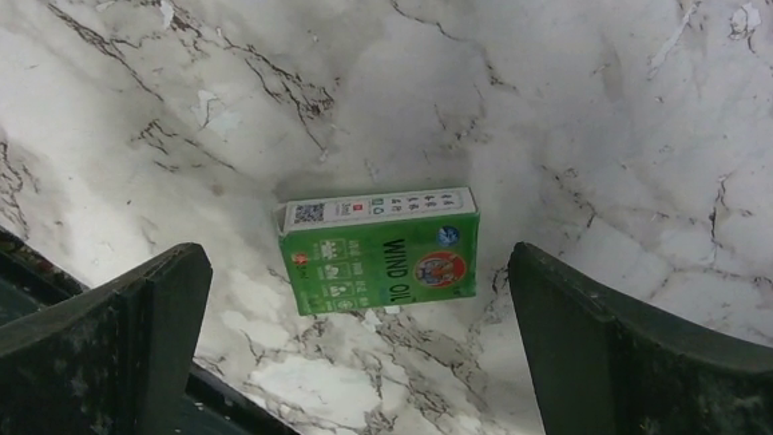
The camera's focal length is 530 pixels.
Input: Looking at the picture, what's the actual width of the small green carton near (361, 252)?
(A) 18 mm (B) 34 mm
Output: B
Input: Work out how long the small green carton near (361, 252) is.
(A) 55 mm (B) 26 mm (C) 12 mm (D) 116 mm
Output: A
